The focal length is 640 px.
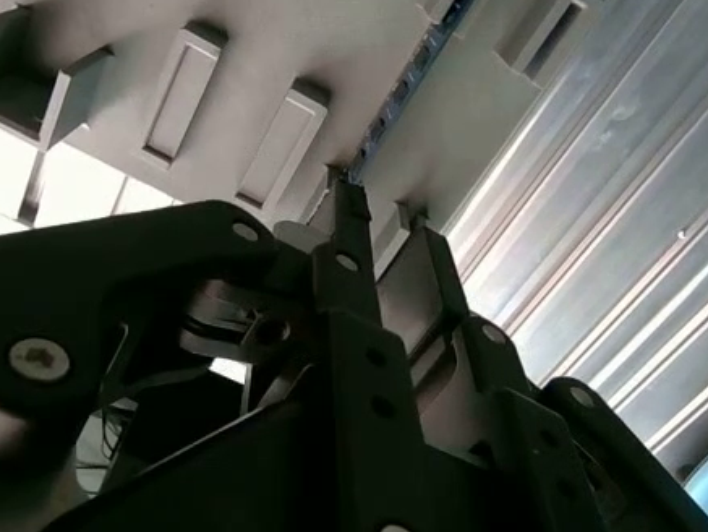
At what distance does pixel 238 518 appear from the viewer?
0.07 metres

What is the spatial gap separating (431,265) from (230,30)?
0.16m

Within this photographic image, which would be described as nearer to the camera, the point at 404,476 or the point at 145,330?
the point at 404,476

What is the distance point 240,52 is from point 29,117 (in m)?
0.09

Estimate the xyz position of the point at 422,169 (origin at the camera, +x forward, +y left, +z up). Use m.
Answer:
(0.284, -0.030, 0.042)

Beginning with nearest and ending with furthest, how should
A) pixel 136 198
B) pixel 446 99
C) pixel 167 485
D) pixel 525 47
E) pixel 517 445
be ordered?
pixel 167 485 → pixel 517 445 → pixel 525 47 → pixel 446 99 → pixel 136 198

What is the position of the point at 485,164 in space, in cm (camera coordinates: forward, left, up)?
(28.4, -5.7, 4.4)

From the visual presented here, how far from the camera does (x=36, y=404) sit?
66 mm

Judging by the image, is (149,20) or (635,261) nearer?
(149,20)

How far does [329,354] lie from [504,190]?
221 mm

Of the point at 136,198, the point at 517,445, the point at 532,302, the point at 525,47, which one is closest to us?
the point at 517,445

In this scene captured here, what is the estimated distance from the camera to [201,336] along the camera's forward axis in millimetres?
109

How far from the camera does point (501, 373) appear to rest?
0.388 ft

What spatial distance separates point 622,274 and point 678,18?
0.385 ft

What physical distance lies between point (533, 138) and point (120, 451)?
0.99 metres

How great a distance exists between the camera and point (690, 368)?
13.50 inches

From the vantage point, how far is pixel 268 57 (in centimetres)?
26.0

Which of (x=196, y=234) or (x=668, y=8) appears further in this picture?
(x=668, y=8)

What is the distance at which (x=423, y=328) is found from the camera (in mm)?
140

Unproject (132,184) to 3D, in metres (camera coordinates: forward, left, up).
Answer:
(0.297, 0.104, 0.038)

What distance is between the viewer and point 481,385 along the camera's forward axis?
11.2 cm

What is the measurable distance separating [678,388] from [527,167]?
0.16 m

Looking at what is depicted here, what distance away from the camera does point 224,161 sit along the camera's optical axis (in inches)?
11.11
